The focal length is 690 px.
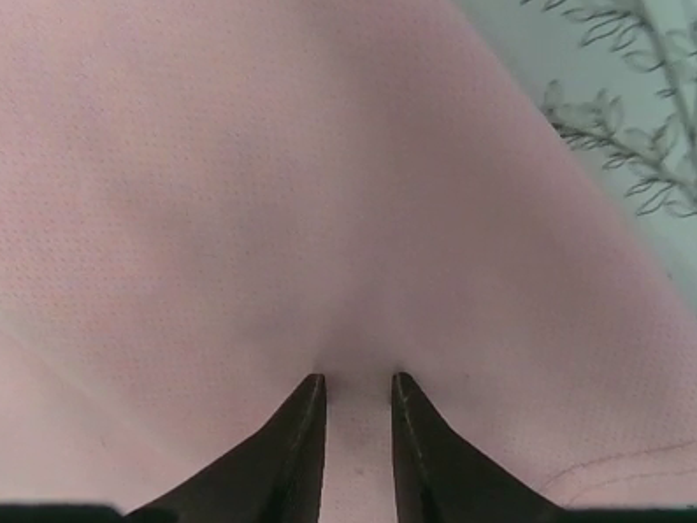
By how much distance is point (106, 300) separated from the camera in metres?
0.141

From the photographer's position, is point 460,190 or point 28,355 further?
point 28,355

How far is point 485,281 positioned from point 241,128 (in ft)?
0.177

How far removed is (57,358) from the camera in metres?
0.149

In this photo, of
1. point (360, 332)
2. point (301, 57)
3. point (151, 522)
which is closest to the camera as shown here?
point (151, 522)

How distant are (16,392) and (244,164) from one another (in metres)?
0.079

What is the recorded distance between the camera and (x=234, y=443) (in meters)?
0.156

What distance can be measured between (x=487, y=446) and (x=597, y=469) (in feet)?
0.085

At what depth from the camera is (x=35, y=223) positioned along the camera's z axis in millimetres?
135

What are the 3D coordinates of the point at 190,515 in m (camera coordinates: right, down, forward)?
(-0.017, 0.028, 0.074)

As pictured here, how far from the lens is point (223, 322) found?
14.3cm

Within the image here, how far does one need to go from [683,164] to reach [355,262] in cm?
6.2

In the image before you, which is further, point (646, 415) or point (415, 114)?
point (646, 415)

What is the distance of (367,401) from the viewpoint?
0.489ft

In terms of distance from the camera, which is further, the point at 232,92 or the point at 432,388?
the point at 432,388

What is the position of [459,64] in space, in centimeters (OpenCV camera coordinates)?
(1.8, -3.3, 11.6)

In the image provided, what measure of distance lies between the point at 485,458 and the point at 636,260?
5.7cm

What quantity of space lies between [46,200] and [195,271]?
0.031 metres

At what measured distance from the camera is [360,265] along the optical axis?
0.134 meters

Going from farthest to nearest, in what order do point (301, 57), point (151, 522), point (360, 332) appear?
point (360, 332), point (301, 57), point (151, 522)

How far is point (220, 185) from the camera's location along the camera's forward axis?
12.9 cm

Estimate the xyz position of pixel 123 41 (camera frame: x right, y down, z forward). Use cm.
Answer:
(-3.8, -3.7, 12.0)

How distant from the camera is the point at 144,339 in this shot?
5.71 inches
